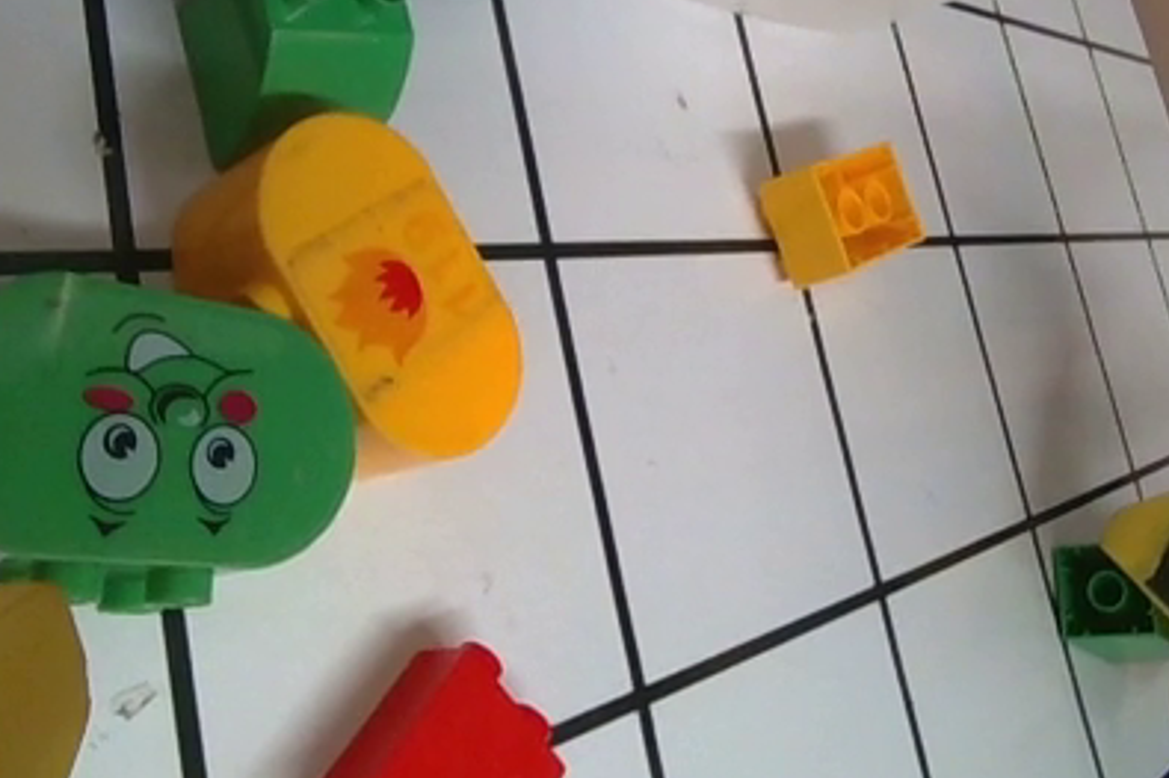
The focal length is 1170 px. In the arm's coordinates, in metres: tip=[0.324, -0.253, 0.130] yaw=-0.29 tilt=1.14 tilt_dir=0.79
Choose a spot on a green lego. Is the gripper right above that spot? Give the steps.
Green lego: at (134, 442)
Going straight down, the gripper lands at: (36, 714)
Offset right in the picture ~ -0.007 m, after correcting for the viewing angle (in raw pixels, the point is right of the landing spot)
Offset up in the picture ~ 0.032 m
Picture right, in the arm's axes = (cos(yaw), sin(yaw)) = (cos(-0.29), sin(-0.29)) = (0.958, -0.286)
Picture up, in the arm's axes = (-sin(yaw), cos(yaw)) = (0.286, 0.958)
Move = offset right * picture right + offset up * picture up = -0.007 * (0.958, -0.286) + 0.032 * (0.286, 0.958) = (0.002, 0.033) m
New position = tip + move = (0.324, -0.253) + (0.002, 0.033) = (0.326, -0.220) m
Distance to move = sqrt(0.002**2 + 0.033**2) = 0.033 m
Lined up (within 0.02 m)? 0.033 >= 0.02, so no
